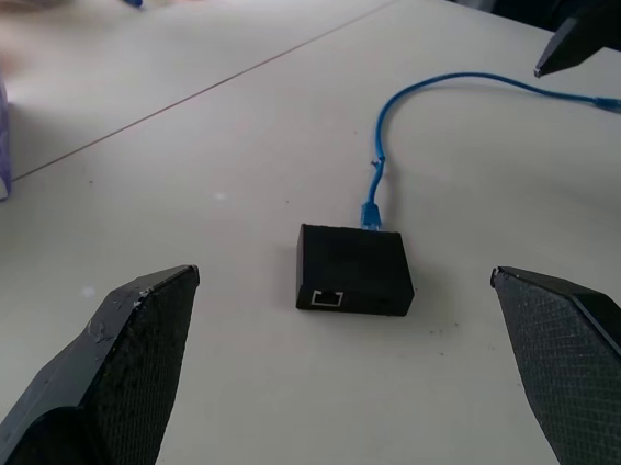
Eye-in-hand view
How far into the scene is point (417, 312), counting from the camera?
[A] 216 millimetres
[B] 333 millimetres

A

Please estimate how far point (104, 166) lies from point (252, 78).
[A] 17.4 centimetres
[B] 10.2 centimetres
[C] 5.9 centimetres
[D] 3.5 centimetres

A

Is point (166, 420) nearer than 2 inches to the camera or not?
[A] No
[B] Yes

A

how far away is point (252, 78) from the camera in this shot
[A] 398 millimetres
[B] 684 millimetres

A

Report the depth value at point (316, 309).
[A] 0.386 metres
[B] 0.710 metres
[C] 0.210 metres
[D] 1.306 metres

C

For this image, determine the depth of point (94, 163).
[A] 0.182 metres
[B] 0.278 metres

B

